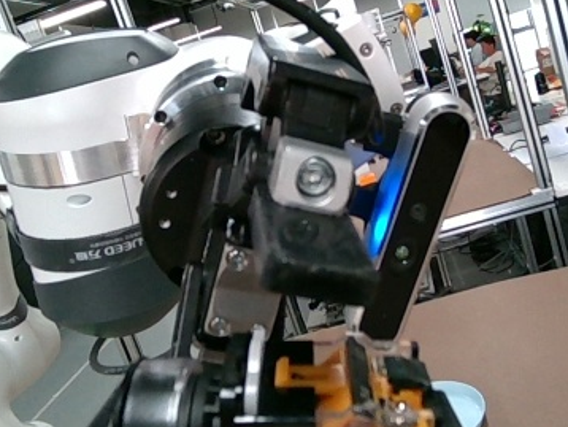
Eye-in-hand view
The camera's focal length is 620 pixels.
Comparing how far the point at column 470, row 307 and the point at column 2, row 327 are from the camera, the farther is the point at column 470, row 307.
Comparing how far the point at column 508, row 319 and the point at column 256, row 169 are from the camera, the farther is the point at column 508, row 319.
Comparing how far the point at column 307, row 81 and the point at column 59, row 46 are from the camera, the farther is the point at column 59, row 46.
